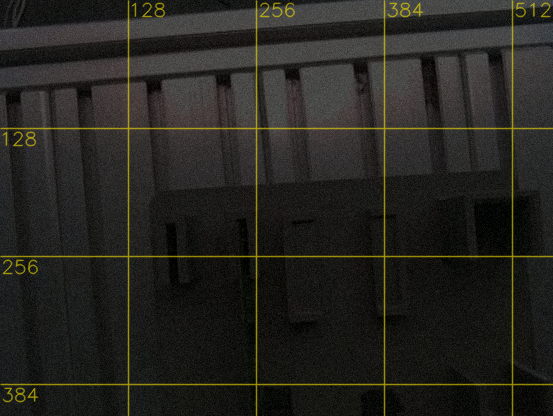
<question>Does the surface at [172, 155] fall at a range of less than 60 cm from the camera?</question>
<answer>Yep</answer>
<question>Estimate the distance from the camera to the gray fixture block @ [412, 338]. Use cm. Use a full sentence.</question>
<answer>In this image, the depth of the gray fixture block @ [412, 338] is roughly 27.3 cm.</answer>
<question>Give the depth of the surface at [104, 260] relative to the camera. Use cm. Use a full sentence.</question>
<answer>The photo places the surface at [104, 260] at a depth of 28.6 cm.</answer>
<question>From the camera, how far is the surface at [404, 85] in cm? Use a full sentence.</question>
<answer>The camera is separated from the surface at [404, 85] by 28.8 cm.</answer>
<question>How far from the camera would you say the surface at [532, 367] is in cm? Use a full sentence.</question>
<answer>The camera is separated from the surface at [532, 367] by 27.3 cm.</answer>
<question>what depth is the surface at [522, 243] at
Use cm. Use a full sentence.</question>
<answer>The surface at [522, 243] has a depth from the camera of 25.1 cm.</answer>
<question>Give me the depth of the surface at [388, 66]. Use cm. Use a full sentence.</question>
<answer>Along the camera's viewing axis, the surface at [388, 66] is 28.9 cm out.</answer>
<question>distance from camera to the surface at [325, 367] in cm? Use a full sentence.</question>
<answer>From the viewpoint of this photo, the surface at [325, 367] is 27.2 cm away.</answer>
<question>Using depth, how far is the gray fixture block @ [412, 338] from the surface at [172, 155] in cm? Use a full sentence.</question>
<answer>The 3D distance between the gray fixture block @ [412, 338] and the surface at [172, 155] comes to 16.9 cm.</answer>
